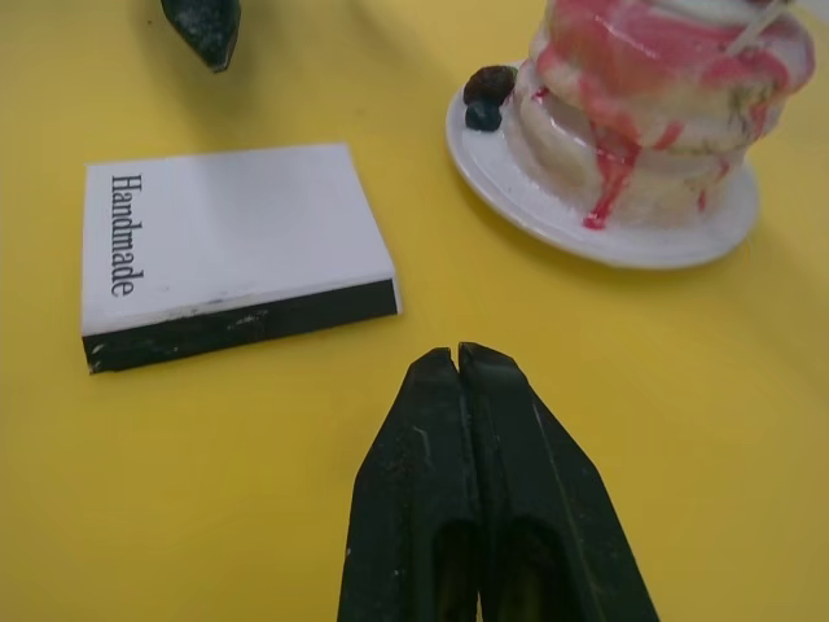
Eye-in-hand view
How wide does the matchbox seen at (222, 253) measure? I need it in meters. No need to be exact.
around 0.08 meters
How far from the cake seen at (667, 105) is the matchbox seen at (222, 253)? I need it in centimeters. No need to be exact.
around 13 centimeters
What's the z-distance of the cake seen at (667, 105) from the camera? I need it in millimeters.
around 143 millimeters
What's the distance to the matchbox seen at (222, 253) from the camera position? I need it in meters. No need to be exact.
around 0.14 meters
